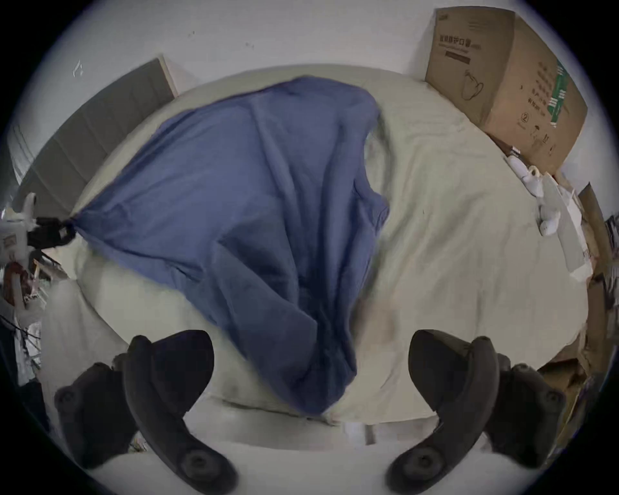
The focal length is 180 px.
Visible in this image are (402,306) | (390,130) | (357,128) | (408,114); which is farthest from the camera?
(408,114)

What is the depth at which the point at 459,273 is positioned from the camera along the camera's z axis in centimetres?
12.9

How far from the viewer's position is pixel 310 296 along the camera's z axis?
0.134 meters

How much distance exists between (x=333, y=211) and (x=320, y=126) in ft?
0.470

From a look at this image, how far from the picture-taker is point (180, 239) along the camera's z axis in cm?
15.4

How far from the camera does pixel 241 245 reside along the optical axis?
0.461ft

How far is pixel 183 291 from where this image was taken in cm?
13.5

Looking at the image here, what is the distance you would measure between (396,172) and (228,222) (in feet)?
0.613

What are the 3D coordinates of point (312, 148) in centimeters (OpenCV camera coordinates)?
(0.4, -11.7, 19.5)

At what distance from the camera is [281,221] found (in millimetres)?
157

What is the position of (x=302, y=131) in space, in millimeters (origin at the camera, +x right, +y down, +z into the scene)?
(-9, -150, 207)

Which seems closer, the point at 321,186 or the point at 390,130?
the point at 321,186

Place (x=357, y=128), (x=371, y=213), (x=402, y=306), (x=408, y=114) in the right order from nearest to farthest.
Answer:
(x=402, y=306) < (x=371, y=213) < (x=357, y=128) < (x=408, y=114)

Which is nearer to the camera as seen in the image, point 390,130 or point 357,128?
point 357,128

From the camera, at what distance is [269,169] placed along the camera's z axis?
0.609 ft

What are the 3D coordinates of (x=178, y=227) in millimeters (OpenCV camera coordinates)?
(-138, -22, 160)

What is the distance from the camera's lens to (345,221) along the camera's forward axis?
153 mm

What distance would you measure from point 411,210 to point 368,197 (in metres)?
0.046

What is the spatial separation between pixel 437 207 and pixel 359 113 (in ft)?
0.594

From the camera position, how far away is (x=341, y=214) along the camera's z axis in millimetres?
154

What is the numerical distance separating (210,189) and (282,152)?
93mm

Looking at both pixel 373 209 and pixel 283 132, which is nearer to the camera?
pixel 373 209

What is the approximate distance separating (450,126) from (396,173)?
0.300 meters
